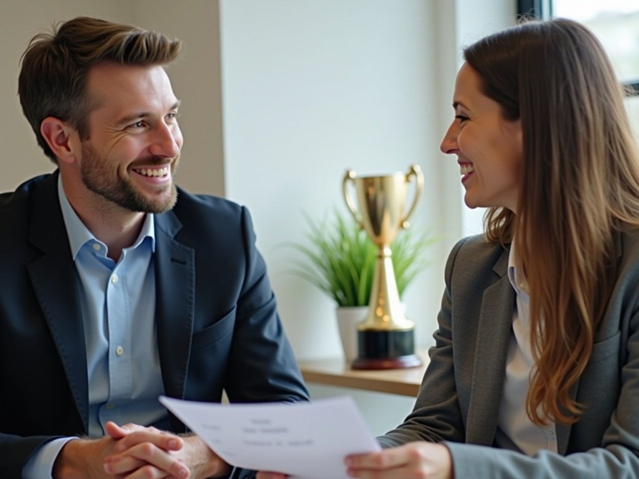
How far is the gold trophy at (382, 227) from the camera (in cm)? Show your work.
Edge pixels: (382, 174), (390, 368)
Physical span: about 30.9 cm
Span in pixels = sqrt((390 - 382)^2 + (368 - 174)^2) = 194 px
Focal length: about 1840 px
Depth = focal length * physical span / span in pixels = 1840 * 30.9 / 194 = 293.1 cm
